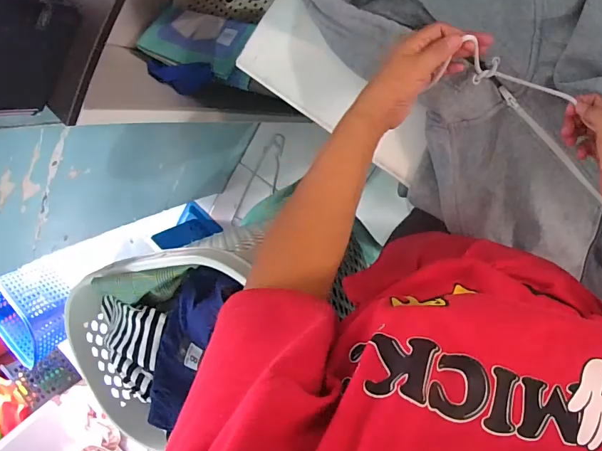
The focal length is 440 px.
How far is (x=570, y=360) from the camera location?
8.97 inches

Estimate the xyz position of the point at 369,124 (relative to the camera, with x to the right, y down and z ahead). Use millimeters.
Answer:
(59, -89, 378)

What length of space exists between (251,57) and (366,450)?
514 millimetres

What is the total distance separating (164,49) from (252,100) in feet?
0.74

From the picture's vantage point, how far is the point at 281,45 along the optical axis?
546mm

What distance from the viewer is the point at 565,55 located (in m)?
0.40

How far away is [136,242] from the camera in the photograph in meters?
1.20

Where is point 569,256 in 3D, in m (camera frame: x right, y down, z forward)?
(0.328, 0.043, 0.464)

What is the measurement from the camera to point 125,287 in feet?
1.83

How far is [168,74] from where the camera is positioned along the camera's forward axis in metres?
0.79

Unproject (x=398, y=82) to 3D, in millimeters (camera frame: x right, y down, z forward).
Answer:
(83, -128, 367)

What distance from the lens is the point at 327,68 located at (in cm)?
52.9

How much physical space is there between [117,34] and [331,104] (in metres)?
0.56

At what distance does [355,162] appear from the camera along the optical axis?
0.38 metres

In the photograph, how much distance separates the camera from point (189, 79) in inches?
30.90
